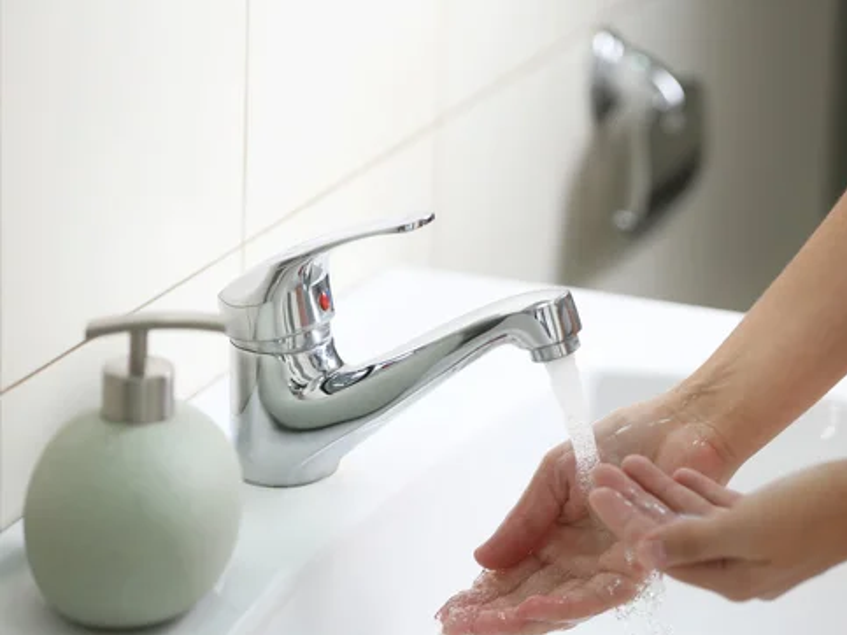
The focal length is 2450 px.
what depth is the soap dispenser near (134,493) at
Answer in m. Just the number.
1.030
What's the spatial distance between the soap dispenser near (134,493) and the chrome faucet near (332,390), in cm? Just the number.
15.3
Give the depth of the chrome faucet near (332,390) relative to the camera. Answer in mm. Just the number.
1158
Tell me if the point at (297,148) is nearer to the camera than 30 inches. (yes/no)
No
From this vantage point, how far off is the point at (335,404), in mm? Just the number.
1164
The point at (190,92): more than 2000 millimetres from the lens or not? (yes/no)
No
